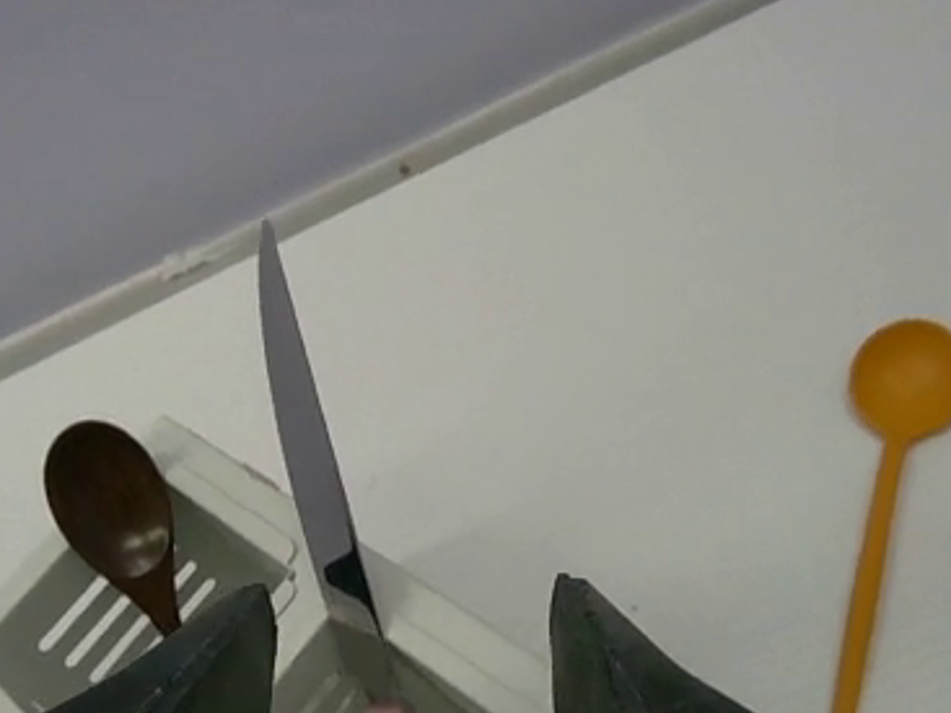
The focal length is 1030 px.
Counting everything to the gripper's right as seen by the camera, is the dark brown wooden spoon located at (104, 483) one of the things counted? no
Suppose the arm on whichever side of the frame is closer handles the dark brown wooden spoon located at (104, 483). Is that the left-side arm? yes
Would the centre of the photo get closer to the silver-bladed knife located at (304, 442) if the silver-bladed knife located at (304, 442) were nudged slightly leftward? no
